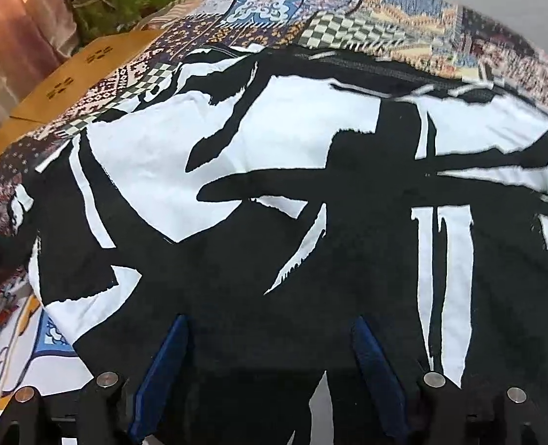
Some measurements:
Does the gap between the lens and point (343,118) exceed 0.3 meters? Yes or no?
No
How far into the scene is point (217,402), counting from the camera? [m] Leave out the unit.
0.092
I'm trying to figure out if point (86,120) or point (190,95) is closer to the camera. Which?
point (190,95)
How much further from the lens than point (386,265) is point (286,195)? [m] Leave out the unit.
0.025
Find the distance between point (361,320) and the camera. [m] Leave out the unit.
0.096
